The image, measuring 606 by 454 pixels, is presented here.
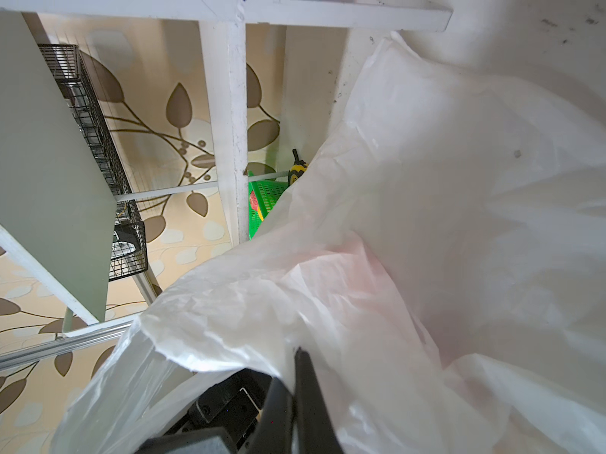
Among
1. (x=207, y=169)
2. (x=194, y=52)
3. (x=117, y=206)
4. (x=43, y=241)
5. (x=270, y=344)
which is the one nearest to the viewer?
(x=270, y=344)

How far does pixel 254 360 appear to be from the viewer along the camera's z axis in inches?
3.51

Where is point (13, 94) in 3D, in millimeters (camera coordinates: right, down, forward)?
(-242, -103, 202)

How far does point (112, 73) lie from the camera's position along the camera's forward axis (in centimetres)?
43.0

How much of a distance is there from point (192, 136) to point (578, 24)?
58.2 centimetres

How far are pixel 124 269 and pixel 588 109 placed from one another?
0.656 metres

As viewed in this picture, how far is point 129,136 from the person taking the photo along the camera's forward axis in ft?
1.663

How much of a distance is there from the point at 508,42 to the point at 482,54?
15 mm

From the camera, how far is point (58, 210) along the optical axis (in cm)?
23.7

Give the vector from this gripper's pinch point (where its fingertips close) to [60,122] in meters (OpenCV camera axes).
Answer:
(-0.263, -0.156, 0.173)

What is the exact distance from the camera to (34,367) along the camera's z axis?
80.7cm

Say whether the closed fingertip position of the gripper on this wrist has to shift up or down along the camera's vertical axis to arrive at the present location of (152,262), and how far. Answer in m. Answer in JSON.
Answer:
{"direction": "down", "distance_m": 0.053}

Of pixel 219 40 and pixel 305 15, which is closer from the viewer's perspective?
pixel 305 15

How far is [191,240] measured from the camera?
76.0 centimetres

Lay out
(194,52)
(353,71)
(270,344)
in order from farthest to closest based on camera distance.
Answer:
1. (194,52)
2. (353,71)
3. (270,344)

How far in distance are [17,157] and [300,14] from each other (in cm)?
24.1

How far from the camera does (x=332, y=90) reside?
34.5cm

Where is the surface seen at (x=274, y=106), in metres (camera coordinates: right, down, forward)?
(-0.065, -0.261, 0.579)

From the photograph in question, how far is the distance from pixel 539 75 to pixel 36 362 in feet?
4.290

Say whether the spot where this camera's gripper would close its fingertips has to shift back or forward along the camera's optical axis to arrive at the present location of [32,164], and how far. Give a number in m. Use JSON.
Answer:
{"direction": "forward", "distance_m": 0.117}

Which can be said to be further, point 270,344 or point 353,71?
point 353,71

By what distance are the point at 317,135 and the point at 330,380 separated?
0.365 m

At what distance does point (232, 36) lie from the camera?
0.139m

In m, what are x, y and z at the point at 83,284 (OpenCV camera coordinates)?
(-0.229, 0.056, 0.259)

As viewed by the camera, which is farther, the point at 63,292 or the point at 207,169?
the point at 207,169

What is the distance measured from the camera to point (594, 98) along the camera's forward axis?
0.127 metres

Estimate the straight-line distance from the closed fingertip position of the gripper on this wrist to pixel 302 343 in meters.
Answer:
0.008
